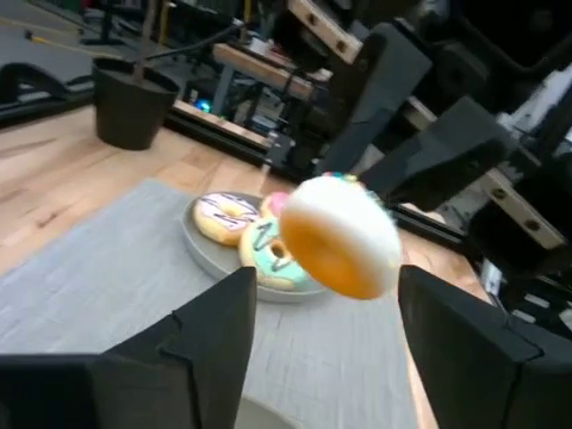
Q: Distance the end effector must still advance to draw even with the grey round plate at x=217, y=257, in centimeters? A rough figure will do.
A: In the gripper's forward direction, the gap from the tips to the grey round plate at x=217, y=257 measures 28 cm.
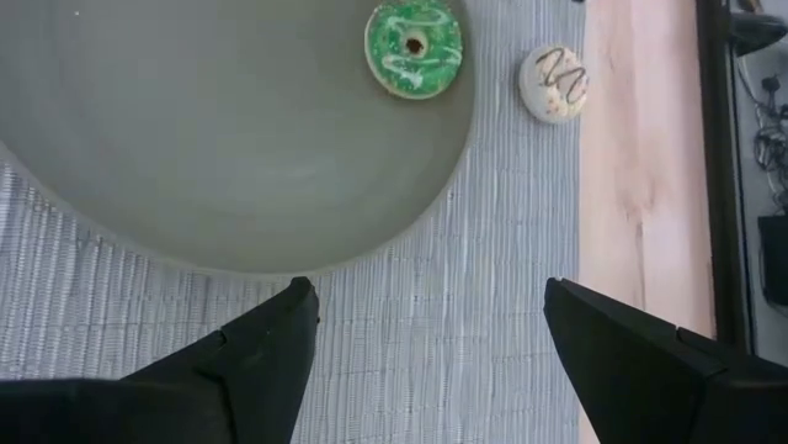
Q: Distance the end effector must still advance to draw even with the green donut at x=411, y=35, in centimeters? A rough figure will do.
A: In the gripper's forward direction, the gap from the tips to the green donut at x=411, y=35 measures 11 cm.
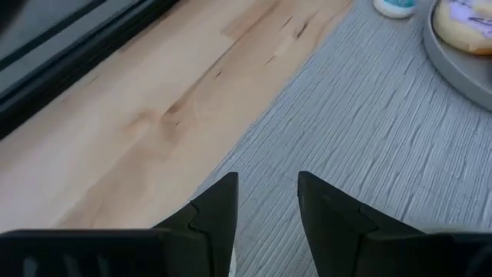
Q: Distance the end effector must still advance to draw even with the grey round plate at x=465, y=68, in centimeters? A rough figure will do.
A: In the gripper's forward direction, the gap from the tips to the grey round plate at x=465, y=68 measures 16 cm.
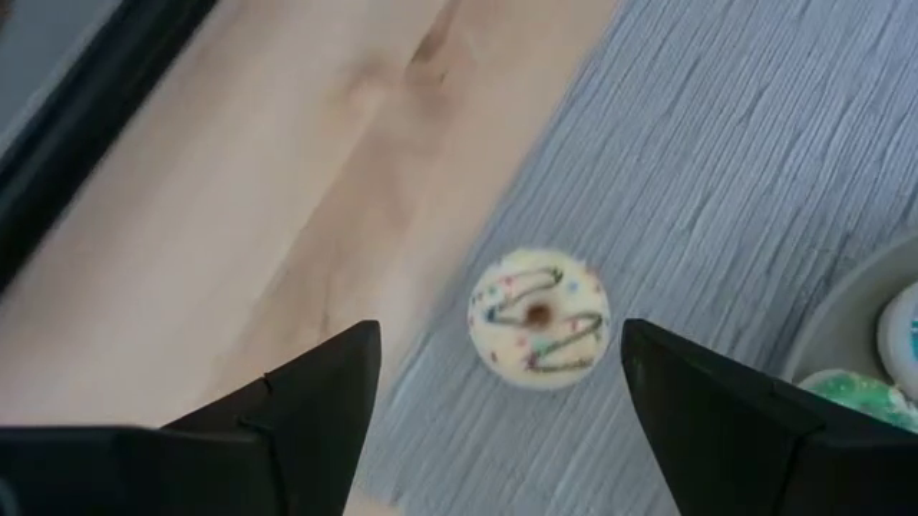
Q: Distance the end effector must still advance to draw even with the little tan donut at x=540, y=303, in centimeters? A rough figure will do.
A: In the gripper's forward direction, the gap from the tips to the little tan donut at x=540, y=303 measures 5 cm.
